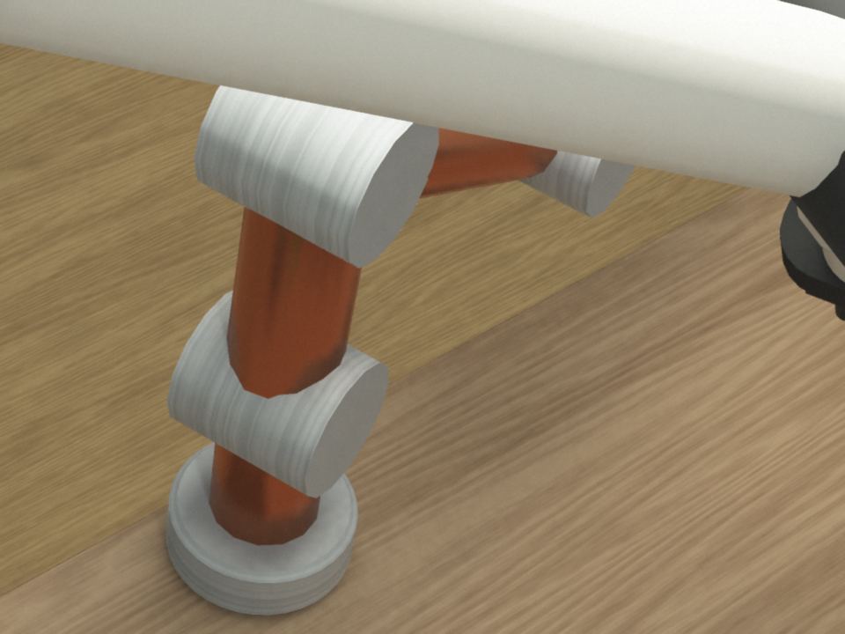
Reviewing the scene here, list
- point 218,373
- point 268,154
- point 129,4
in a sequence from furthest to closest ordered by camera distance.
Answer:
point 218,373
point 268,154
point 129,4

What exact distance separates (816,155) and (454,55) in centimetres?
15.6

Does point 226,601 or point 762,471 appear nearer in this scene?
point 226,601

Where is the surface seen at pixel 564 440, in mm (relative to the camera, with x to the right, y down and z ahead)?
(78, 68, 1286)

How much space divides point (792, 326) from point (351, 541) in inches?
12.91

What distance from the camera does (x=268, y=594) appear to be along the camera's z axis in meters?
1.164

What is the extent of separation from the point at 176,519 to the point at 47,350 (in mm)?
1025

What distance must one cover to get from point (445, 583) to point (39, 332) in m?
1.049

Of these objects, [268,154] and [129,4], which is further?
[268,154]

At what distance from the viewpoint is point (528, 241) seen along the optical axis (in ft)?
7.710

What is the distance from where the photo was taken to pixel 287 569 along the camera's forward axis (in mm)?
1159

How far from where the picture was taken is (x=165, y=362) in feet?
7.152

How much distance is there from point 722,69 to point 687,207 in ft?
5.371

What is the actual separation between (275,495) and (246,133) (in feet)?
0.730

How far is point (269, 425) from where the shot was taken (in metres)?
1.088

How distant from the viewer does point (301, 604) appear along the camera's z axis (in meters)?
1.179

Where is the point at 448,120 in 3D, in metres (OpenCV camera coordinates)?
(0.008, -0.064, 0.759)

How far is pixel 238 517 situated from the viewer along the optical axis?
1.156 m

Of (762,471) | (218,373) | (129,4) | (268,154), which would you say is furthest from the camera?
(762,471)

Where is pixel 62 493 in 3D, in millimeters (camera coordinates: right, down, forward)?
(-316, 155, 2062)

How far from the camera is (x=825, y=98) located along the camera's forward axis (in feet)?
2.662

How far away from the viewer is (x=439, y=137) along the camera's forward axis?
1.034 metres
